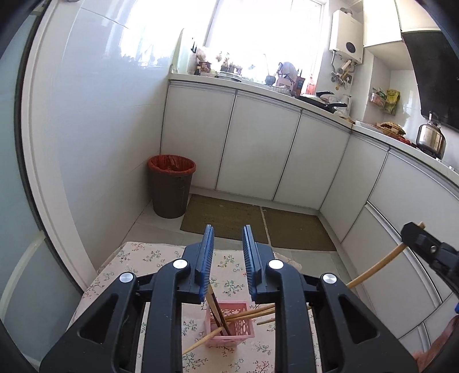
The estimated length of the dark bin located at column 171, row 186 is 36.8cm.
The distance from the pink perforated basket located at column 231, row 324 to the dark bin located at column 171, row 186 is 70.6cm.
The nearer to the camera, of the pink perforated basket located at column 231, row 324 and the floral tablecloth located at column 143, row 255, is the pink perforated basket.
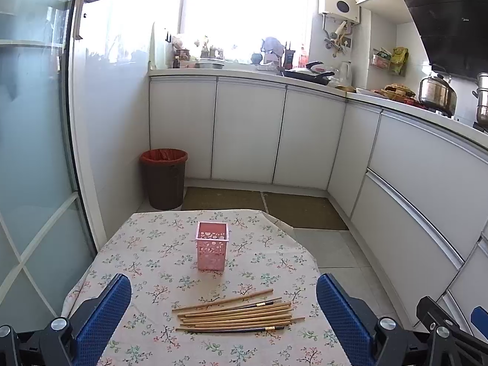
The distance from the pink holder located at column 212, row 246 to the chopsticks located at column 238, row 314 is 16.6cm.
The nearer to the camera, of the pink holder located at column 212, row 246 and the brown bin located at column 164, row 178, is the pink holder.
